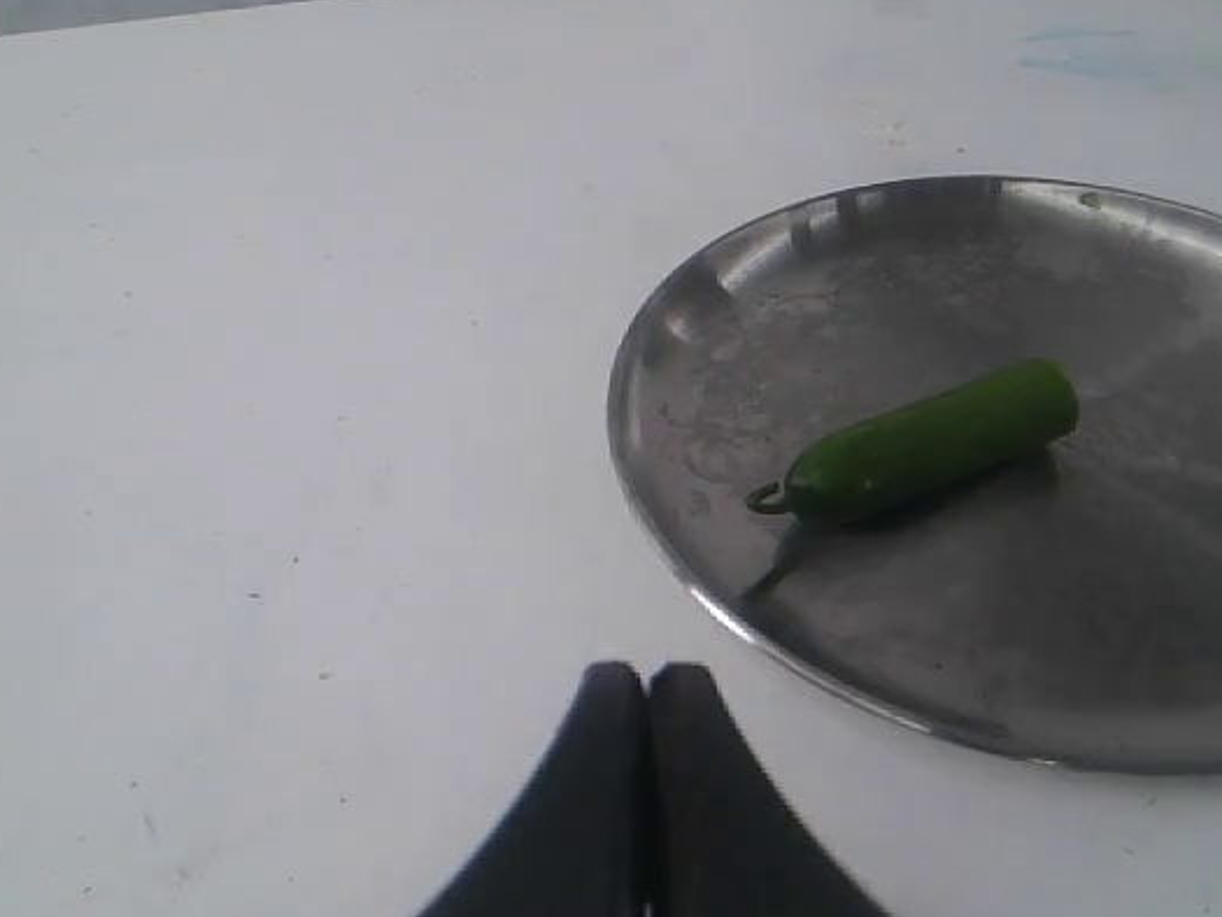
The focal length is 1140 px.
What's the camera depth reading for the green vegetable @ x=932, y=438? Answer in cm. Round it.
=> 31
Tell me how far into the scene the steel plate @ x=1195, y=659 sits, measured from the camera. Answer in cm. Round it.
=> 28
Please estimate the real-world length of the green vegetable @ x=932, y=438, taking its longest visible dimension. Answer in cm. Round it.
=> 10
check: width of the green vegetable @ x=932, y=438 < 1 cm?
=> No.
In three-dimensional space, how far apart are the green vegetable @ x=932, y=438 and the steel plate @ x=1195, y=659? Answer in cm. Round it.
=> 8
